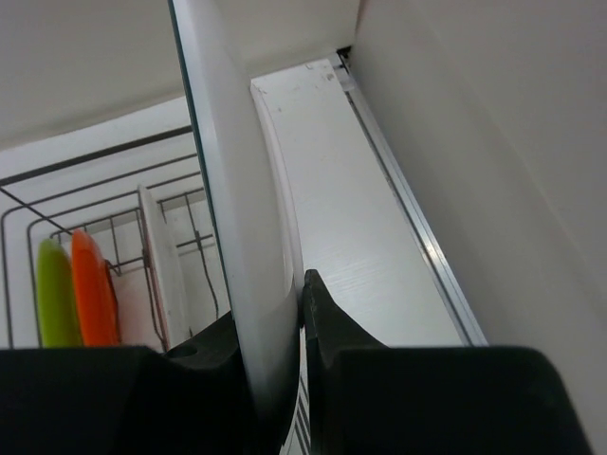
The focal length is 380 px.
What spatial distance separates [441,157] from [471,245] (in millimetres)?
106

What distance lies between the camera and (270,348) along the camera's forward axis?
0.087 m

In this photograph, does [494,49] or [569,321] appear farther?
[569,321]

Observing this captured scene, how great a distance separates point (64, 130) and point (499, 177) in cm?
53.8

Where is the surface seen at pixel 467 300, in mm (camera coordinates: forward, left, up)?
(448, -194, -85)

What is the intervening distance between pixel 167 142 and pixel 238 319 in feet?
1.523

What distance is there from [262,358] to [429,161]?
0.421 meters

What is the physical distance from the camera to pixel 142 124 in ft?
1.644

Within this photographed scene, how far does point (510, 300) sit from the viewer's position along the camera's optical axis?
390mm

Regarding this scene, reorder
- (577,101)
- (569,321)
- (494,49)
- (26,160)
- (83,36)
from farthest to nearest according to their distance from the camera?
(26,160), (83,36), (569,321), (494,49), (577,101)

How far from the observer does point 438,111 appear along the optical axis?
404 mm

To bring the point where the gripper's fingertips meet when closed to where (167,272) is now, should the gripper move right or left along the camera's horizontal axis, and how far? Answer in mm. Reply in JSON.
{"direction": "left", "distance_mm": 94}

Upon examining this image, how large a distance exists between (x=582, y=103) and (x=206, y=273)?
0.376 meters

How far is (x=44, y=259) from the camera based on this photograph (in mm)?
304

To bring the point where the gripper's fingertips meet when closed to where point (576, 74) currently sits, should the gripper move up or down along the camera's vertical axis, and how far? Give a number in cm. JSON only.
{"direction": "up", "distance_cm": 11.9}

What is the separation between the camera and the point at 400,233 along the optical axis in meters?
0.449

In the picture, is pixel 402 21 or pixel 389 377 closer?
pixel 389 377

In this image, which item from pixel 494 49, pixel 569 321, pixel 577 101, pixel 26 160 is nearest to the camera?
pixel 577 101

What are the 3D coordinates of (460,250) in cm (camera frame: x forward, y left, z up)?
(44.7, -18.6, -2.5)

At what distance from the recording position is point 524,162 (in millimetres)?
306

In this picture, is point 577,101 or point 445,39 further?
point 445,39

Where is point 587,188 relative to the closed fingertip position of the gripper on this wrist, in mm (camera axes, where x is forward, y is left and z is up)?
(108, -201, 48)

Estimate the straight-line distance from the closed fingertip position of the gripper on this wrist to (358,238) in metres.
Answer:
0.306

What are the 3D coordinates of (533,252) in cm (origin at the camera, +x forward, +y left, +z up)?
(33.3, -20.5, -2.0)

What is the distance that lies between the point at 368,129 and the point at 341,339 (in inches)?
18.34

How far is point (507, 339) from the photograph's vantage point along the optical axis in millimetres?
411

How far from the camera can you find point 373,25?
0.478m
